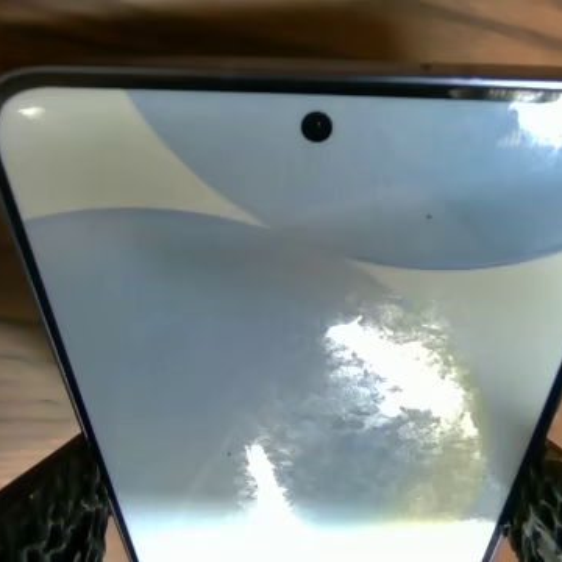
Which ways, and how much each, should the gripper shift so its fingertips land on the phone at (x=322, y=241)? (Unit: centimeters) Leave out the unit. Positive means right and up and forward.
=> (0.1, 5.0, -1.6)
